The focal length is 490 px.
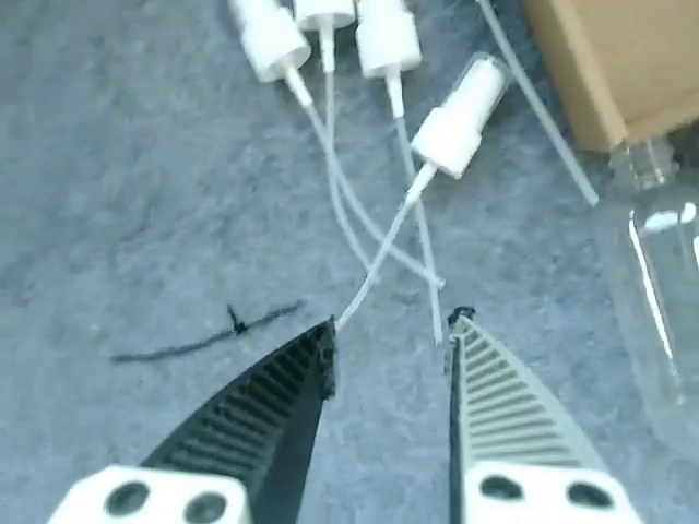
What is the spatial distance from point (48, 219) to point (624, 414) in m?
0.28

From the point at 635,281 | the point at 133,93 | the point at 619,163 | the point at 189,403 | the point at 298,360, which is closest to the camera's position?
the point at 298,360

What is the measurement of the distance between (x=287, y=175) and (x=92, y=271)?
114 mm

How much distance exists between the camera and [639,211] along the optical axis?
7.52 inches

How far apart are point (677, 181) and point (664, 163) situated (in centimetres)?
2.9

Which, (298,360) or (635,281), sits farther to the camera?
(635,281)

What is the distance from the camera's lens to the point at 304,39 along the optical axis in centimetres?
19.0

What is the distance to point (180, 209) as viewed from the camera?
0.23m

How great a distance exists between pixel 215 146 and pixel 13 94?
0.345 ft

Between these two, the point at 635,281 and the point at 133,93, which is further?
the point at 133,93

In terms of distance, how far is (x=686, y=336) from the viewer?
0.646ft

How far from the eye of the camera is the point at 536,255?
201mm

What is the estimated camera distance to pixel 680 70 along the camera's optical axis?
0.577 feet

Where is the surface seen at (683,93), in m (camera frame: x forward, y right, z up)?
(0.177, 0.120, 0.060)

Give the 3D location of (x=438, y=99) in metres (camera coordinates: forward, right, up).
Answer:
(0.196, 0.036, 0.064)

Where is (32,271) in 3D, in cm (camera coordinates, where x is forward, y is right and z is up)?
(25.4, -16.3, -0.5)

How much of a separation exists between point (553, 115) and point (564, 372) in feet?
0.35

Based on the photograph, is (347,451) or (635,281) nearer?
(635,281)

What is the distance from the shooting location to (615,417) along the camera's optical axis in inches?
8.26

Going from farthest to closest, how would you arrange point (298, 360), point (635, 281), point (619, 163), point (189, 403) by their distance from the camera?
point (189, 403) > point (635, 281) > point (619, 163) > point (298, 360)

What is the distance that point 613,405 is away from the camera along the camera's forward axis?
209 mm

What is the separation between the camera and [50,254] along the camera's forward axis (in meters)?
0.25

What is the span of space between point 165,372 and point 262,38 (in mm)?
166
